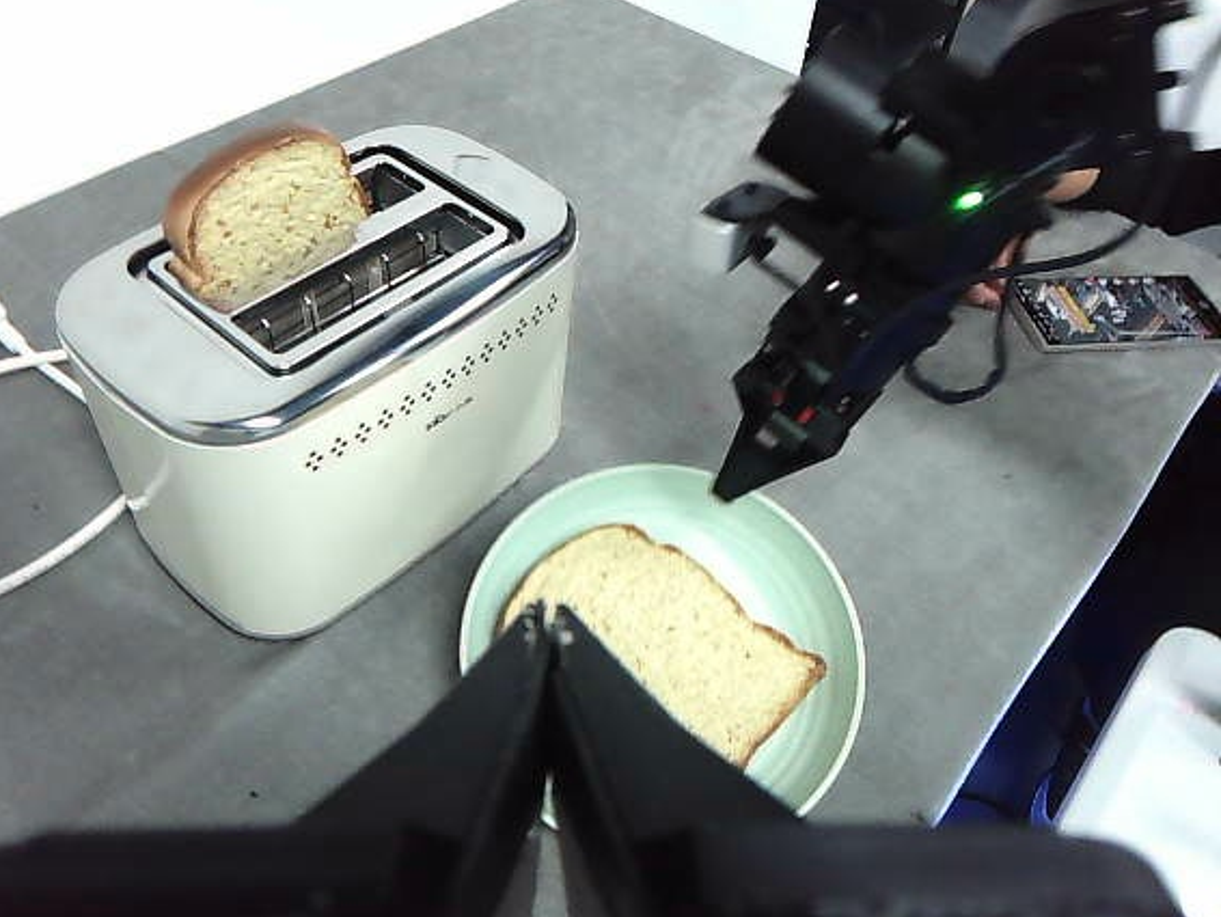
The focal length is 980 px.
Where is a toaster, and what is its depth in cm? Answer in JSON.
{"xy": [303, 436], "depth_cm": 42.3}
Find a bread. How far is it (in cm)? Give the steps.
Pixel: (725, 674)
Edge pixels: (542, 560), (792, 707)
Span in pixels = √((792 − 542)² + (707 − 560)²) = 290 px
Real span ≈ 15.0 cm
Distance = focal length × real span ÷ span in pixels = 980 × 15.0 ÷ 290 = 50.7 cm
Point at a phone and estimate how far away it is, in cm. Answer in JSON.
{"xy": [1071, 313], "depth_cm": 76.7}
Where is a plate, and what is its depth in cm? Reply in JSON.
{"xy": [758, 551], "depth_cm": 55.4}
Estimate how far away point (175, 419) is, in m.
0.41
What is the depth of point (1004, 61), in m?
0.36
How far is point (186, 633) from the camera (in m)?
0.54
